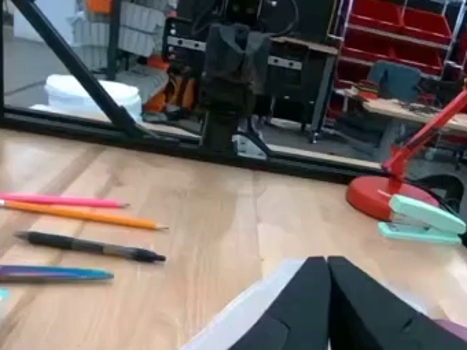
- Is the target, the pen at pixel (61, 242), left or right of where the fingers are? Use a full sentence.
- Relative to the gripper, the pen at pixel (61, 242) is on the left.
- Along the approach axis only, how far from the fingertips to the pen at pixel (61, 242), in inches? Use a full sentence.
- The gripper's remaining advance to be level with the pen at pixel (61, 242) is 11 in.
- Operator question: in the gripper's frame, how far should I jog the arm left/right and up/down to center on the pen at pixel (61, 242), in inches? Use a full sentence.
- Aligning the claw with the pen at pixel (61, 242) in the tool frame takes 9 in to the left and 5 in down.
